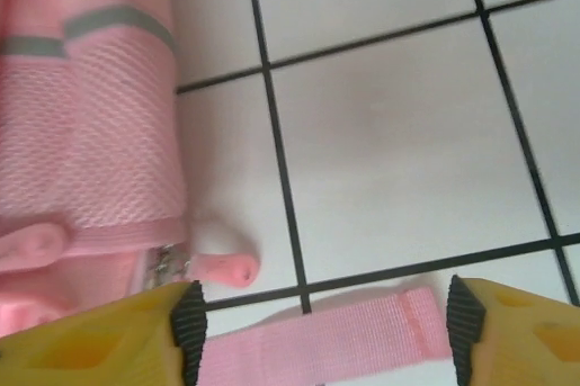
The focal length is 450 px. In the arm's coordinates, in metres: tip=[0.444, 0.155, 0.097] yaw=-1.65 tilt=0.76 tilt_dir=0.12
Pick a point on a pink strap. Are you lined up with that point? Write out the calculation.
Pink strap: at (328, 344)
Spot straight below the gripper: (367, 287)
Error right in the picture: about -0.017 m
Error up in the picture: about -0.021 m
Picture right, in the arm's axes = (cos(yaw), sin(yaw)) = (cos(-1.65), sin(-1.65)) = (-0.079, -0.997)
Picture up, in the arm's axes = (-sin(yaw), cos(yaw)) = (0.997, -0.079)
Move = error right * picture right + error up * picture up = -0.017 * (-0.079, -0.997) + (-0.021) * (0.997, -0.079) = (-0.020, 0.019) m
New position = tip + move = (0.444, 0.155) + (-0.020, 0.019) = (0.424, 0.174) m
Length of the move = sqrt((-0.020)^2 + 0.019^2) = 0.028 m
Lined up (within 0.02 m)? 0.028 >= 0.02, so no
